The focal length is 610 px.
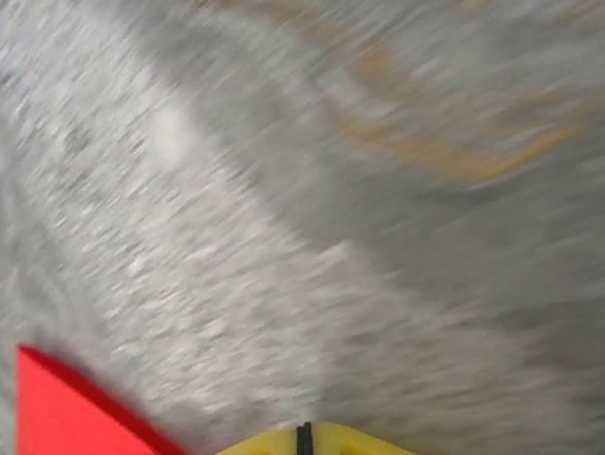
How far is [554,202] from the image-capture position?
7.1 cm

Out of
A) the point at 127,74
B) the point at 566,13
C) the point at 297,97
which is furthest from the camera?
the point at 127,74

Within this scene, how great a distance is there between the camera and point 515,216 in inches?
2.91

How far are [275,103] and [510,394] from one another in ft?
0.174

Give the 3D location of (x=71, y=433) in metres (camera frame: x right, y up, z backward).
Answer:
(-0.051, -0.045, -0.133)

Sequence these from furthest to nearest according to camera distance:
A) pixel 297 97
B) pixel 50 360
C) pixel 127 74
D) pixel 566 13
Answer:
pixel 50 360 → pixel 127 74 → pixel 297 97 → pixel 566 13

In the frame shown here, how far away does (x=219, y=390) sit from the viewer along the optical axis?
10.9 cm

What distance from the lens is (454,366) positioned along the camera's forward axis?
81mm

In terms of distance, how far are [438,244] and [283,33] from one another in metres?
0.039

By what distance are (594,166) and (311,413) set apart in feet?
0.183

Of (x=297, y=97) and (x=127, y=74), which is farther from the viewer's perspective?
(x=127, y=74)

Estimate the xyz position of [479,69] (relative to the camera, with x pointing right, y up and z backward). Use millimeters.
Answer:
(22, 19, -75)

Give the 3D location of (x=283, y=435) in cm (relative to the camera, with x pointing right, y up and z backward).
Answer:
(-0.3, -2.9, -8.6)

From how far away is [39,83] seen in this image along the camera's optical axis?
131 mm

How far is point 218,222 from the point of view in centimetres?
10.4

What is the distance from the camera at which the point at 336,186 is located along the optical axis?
89 millimetres

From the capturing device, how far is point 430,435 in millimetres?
84

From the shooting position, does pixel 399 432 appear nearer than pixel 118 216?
Yes

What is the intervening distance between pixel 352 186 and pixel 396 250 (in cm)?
1.1

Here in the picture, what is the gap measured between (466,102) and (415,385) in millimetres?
39

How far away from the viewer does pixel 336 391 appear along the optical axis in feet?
0.306

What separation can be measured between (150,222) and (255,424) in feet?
0.136

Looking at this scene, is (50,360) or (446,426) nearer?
(446,426)
